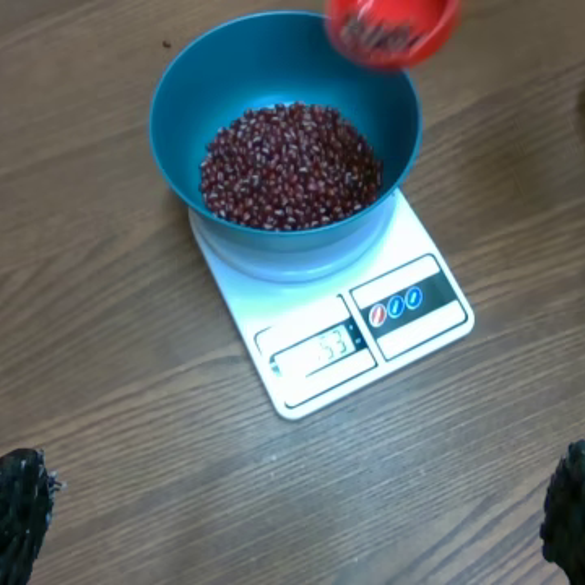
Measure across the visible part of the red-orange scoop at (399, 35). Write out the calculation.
Actual span ≈ 5.9 cm
Endpoints: (329, 35), (449, 35)
Apparent span = 449 − 329 = 120 px
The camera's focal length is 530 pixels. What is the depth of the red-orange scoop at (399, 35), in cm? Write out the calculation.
Depth = focal length × actual span ÷ apparent span = 530 × 5.9 ÷ 120 = 26.1 cm
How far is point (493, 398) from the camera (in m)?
0.363
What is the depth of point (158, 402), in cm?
36.2
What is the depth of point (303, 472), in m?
0.346
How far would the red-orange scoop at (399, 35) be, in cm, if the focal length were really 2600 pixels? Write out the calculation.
Depth = focal length × actual span ÷ apparent span = 2600 × 5.9 ÷ 120 = 127.8 cm
